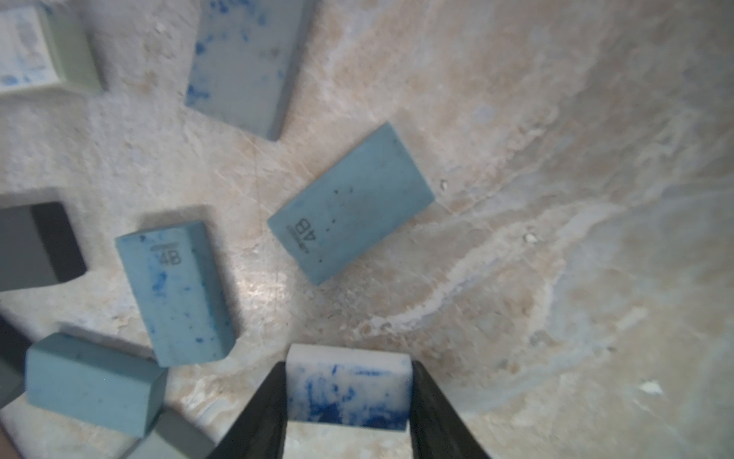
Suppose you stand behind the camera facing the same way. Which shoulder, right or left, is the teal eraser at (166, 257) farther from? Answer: right
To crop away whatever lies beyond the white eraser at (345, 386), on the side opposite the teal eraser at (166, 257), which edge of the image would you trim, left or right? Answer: right
